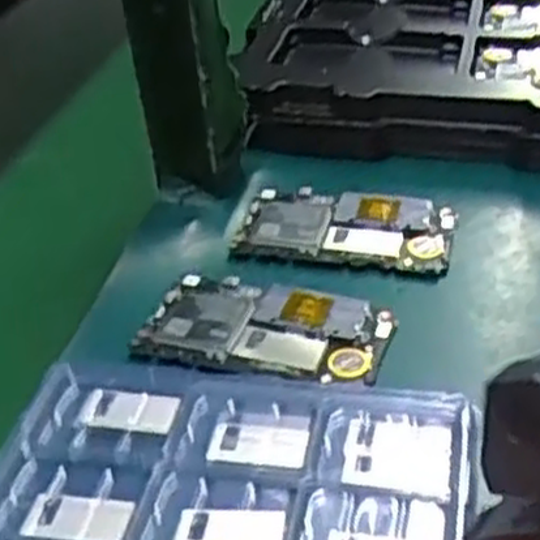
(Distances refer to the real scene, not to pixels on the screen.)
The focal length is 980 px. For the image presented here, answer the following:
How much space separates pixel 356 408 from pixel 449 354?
10.5cm

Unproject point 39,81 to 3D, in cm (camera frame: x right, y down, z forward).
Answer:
(-22.0, -18.1, 95.1)

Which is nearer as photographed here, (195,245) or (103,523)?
(103,523)

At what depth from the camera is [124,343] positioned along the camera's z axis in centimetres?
50.9

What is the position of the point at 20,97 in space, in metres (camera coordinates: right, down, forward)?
(-0.236, -0.164, 0.941)

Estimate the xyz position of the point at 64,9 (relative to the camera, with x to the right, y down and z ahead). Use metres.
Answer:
(-0.197, -0.250, 0.947)

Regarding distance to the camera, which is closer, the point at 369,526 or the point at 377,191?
the point at 369,526

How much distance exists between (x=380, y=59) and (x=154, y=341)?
289 millimetres

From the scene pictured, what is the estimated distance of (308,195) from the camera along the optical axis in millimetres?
600

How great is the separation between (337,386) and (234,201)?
17.4cm

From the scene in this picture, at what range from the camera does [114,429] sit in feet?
1.51

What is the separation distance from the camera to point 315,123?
2.078ft

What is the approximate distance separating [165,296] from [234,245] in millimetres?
59

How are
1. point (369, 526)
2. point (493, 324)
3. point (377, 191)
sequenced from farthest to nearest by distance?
point (377, 191), point (493, 324), point (369, 526)

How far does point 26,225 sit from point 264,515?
32.3cm

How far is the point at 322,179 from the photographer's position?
0.61 meters

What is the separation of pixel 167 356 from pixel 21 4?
56.5 centimetres

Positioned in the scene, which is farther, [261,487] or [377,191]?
[377,191]

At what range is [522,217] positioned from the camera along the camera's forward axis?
1.916ft

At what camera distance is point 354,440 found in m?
0.44

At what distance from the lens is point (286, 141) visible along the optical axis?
628mm

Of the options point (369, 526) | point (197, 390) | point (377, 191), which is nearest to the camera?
point (369, 526)

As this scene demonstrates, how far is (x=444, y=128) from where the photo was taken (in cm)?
60.9
